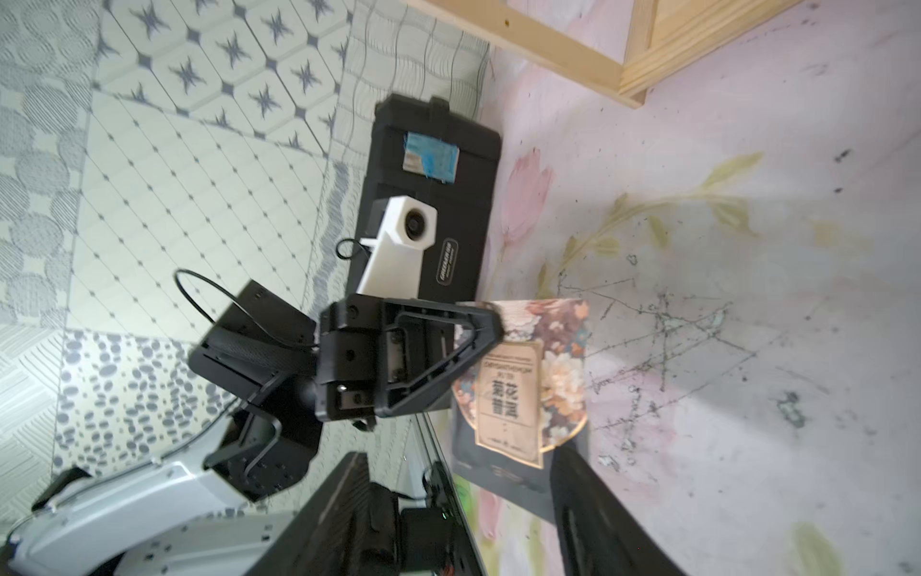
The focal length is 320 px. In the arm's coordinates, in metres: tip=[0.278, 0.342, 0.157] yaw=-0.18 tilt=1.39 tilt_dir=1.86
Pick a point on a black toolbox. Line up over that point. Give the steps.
Black toolbox: pixel (462, 200)
Where the gripper would land: (767, 487)
Gap right in the image ≈ -0.185 m
Gap up in the image ≈ 0.330 m
Image right, in the arm's axes = (cos(yaw), sin(yaw)) = (cos(-0.18), sin(-0.18)) = (0.984, -0.179)
Image up, in the arm's axes = (-sin(yaw), cos(yaw)) = (0.179, 0.984)
Move = gap right × image right + gap up × image up = -0.185 × (0.984, -0.179) + 0.330 × (0.179, 0.984) = (-0.123, 0.358) m
Goal = tip + move = (0.278, 0.342) + (-0.123, 0.358) = (0.155, 0.700) m
Distance to move = √((-0.123)² + 0.358²) = 0.379 m
Lined up before moving (within 0.02 m)? 0.379 ≥ 0.02, so no
